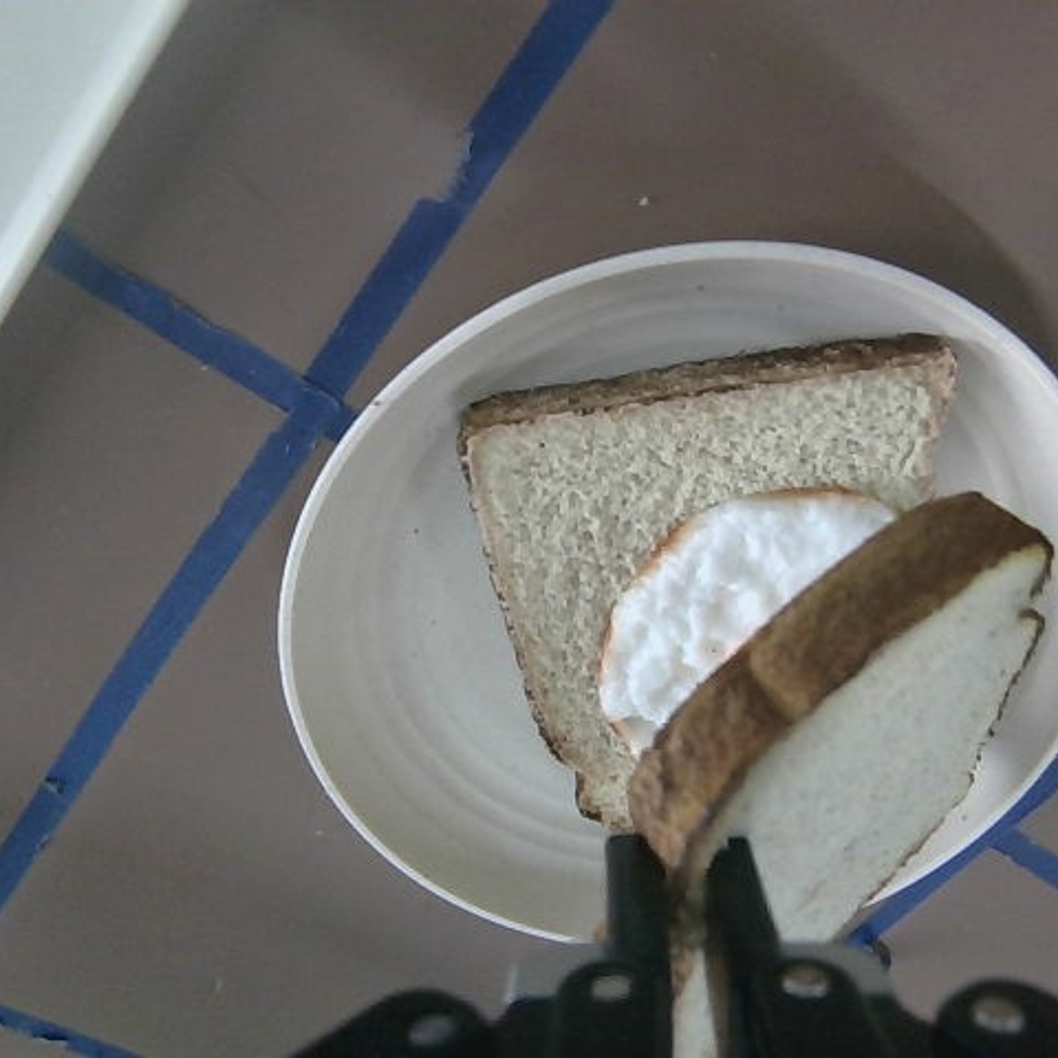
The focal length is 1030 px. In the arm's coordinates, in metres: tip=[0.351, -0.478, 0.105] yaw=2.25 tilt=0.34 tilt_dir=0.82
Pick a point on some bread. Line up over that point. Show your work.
Bread: at (829, 743)
Where the gripper would land: (633, 620)
Offset right in the image ≈ 0.023 m
Offset up in the image ≈ 0.025 m, ignoring height (the point only appears below the landing spot because of the viewpoint)
Image right, in the arm's axes = (cos(yaw), sin(yaw)) = (cos(2.25), sin(2.25)) = (-0.628, 0.778)
Image up, in the arm's axes = (-sin(yaw), cos(yaw)) = (-0.778, -0.628)
Move = offset right × image right + offset up × image up = 0.023 × (-0.628, 0.778) + 0.025 × (-0.778, -0.628) = (-0.034, 0.002) m
New position = tip + move = (0.351, -0.478) + (-0.034, 0.002) = (0.317, -0.476) m
Distance to move = √((-0.034)² + 0.002²) = 0.034 m
Already lined up (within 0.02 m)? 0.034 ≥ 0.02, so no
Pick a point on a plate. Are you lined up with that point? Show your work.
Plate: at (404, 693)
Where the gripper would land: (633, 620)
Offset right in the image ≈ -0.057 m
Offset up in the image ≈ -0.028 m
Image right, in the arm's axes = (cos(yaw), sin(yaw)) = (cos(2.25), sin(2.25)) = (-0.628, 0.778)
Image up, in the arm's axes = (-sin(yaw), cos(yaw)) = (-0.778, -0.628)
Move = offset right × image right + offset up × image up = -0.057 × (-0.628, 0.778) + (-0.028) × (-0.778, -0.628) = (0.058, -0.027) m
New position = tip + move = (0.351, -0.478) + (0.058, -0.027) = (0.409, -0.505) m
Distance to move = √(0.058² + (-0.027)²) = 0.064 m
Lined up (within 0.02 m)? 0.064 ≥ 0.02, so no
